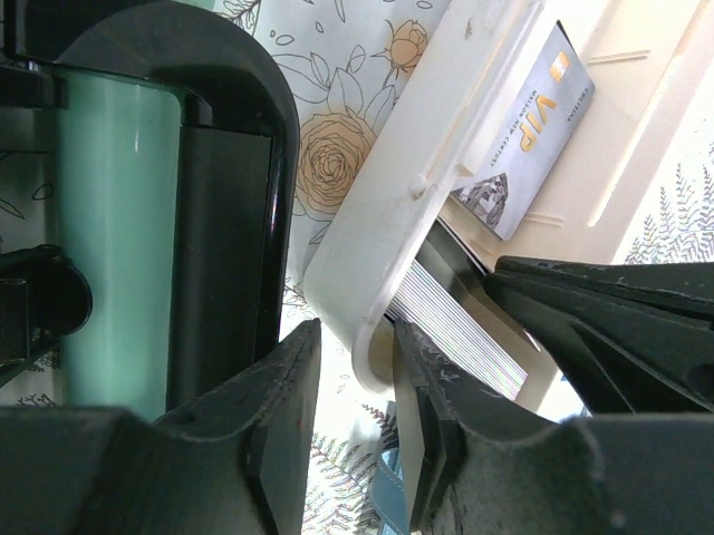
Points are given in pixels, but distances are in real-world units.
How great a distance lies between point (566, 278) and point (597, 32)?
0.16 metres

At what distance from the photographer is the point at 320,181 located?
183mm

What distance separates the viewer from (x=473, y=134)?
0.452 feet

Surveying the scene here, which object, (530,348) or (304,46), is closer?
(304,46)

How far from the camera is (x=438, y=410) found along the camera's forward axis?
0.254 ft

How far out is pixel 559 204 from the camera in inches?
8.39

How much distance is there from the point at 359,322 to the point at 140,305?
0.06m

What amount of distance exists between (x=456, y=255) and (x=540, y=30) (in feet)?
0.24

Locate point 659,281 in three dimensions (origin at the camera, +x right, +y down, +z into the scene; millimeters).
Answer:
(74, 3, 115)

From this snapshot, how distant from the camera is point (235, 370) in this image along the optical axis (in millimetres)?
122

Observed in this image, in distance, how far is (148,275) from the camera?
0.388 ft

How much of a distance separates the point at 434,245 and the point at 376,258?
0.096ft

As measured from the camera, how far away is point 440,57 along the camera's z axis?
0.573ft

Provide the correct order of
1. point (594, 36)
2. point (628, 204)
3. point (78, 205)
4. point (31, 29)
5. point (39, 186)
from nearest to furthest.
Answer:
point (31, 29) → point (78, 205) → point (39, 186) → point (628, 204) → point (594, 36)

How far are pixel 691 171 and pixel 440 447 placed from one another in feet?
1.13

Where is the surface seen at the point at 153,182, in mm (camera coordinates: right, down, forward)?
(-48, -20, 114)

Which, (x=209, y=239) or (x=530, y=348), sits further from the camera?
(x=530, y=348)

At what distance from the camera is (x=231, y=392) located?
3.41 inches

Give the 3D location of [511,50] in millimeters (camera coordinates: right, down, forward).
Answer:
(46, -64, 141)

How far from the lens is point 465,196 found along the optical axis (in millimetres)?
199

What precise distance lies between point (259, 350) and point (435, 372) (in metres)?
0.05

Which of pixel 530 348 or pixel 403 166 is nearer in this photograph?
pixel 403 166

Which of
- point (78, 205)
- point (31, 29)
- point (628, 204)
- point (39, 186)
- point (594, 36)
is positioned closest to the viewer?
point (31, 29)
